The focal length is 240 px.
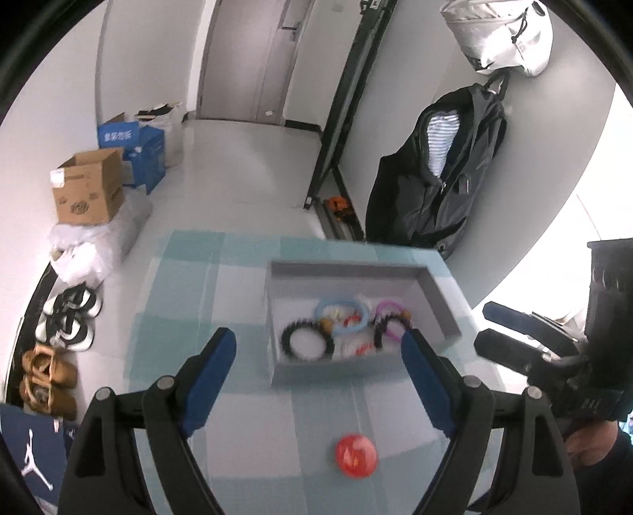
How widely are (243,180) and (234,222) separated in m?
0.369

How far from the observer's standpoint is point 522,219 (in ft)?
1.052

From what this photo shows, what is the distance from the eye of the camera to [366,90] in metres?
1.025

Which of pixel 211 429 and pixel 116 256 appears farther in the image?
pixel 116 256

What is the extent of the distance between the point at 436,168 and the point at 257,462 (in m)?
0.494

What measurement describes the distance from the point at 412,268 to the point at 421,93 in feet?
2.416

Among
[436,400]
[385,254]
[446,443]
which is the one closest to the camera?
[436,400]

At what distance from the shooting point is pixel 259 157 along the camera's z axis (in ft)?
4.706

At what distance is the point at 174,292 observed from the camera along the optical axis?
225mm

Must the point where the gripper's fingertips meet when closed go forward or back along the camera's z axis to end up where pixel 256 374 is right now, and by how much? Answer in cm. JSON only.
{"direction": "forward", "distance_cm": 6.6}

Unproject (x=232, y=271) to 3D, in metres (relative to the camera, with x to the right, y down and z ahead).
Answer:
(-0.096, 0.002, 0.266)

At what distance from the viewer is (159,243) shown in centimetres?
25.9

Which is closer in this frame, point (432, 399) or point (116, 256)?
point (432, 399)

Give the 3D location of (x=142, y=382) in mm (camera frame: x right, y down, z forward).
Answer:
(-152, 97, 154)

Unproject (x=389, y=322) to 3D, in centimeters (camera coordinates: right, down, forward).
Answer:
(7.6, 5.6, 24.6)

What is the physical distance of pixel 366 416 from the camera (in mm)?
192

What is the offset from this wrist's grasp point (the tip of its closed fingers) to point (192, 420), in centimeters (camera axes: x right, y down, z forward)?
(-3.9, 1.2, -7.2)

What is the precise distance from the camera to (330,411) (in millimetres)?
190

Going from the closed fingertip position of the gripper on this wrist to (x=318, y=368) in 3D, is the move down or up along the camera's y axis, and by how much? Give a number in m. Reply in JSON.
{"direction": "down", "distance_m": 0.037}

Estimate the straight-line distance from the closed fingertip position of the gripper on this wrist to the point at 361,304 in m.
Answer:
0.139

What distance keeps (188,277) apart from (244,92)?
224.7 cm

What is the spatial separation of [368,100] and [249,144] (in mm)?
920

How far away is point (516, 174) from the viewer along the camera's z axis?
32.4 cm

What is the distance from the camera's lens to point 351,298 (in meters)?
0.267

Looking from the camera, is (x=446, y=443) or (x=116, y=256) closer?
(x=446, y=443)

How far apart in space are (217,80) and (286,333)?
7.825 ft

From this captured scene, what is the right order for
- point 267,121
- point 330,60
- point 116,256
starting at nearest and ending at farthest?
1. point 116,256
2. point 330,60
3. point 267,121
